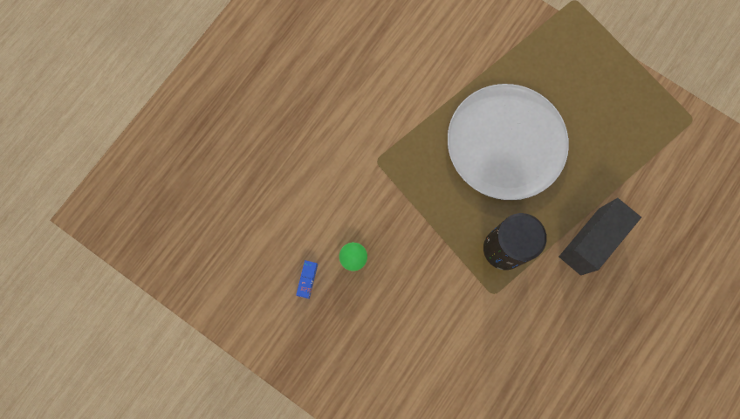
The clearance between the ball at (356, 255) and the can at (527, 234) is 178 mm.
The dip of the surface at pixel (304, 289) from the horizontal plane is 1°.
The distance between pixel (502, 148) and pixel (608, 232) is 210 mm.
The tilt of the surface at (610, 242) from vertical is 90°.
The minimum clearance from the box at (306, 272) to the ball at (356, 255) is 34 mm.
